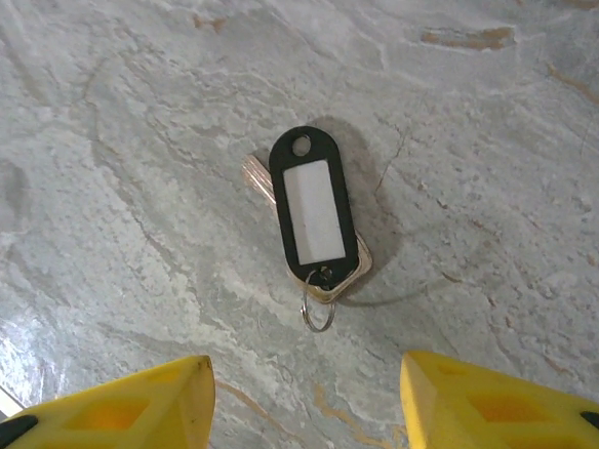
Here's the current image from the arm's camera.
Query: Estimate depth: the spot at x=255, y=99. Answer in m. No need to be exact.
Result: 0.13 m.
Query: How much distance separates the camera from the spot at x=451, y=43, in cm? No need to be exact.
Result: 11 cm.
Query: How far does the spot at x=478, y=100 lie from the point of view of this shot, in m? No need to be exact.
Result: 0.11 m.
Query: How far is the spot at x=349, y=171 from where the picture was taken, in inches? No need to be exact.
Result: 5 in.
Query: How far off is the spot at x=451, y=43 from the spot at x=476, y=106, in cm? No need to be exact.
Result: 2 cm.
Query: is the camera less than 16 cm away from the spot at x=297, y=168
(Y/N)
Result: Y.
